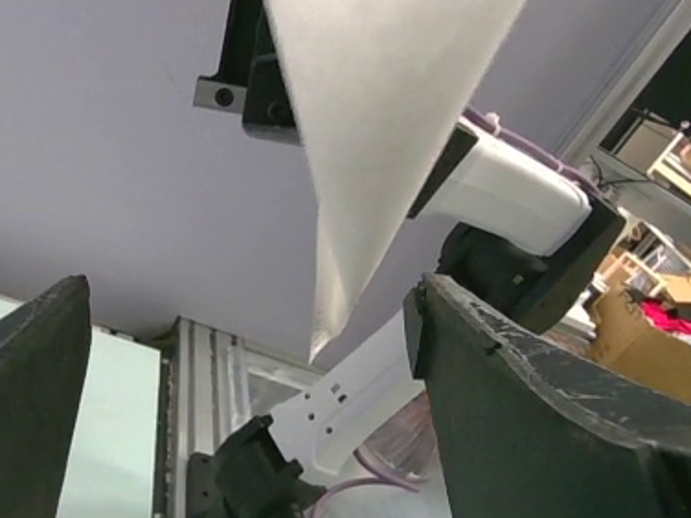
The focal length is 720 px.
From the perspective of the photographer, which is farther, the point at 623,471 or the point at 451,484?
the point at 451,484

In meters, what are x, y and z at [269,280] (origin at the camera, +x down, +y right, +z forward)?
(0.025, -0.097, 0.901)

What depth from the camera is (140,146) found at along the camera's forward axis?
76.5 centimetres

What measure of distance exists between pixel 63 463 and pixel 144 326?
80.6 centimetres

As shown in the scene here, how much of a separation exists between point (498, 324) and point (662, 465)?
54 millimetres

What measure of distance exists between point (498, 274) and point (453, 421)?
0.433m

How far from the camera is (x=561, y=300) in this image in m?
0.543

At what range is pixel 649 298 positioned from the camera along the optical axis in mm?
3646

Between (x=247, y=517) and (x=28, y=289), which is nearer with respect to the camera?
(x=247, y=517)

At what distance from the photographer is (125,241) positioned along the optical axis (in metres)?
0.829

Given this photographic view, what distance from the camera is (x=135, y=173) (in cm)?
78.1

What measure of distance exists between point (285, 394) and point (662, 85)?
62.1 centimetres

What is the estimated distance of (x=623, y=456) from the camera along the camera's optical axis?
71 millimetres

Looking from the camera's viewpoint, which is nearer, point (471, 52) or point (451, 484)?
point (471, 52)

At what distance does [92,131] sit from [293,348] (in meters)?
0.397

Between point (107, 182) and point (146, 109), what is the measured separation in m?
0.101

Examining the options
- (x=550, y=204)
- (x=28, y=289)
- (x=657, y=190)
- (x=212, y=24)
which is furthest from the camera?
(x=657, y=190)

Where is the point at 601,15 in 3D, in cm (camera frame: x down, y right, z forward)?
(-26.3, 27.4, 78.8)

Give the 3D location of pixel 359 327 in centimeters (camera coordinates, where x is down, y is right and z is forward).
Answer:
(9.0, 1.5, 97.1)

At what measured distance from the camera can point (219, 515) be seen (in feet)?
2.086

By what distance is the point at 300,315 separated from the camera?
942 mm

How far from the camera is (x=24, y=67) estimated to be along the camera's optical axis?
2.266 feet

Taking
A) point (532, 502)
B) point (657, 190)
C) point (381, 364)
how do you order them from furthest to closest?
1. point (657, 190)
2. point (381, 364)
3. point (532, 502)
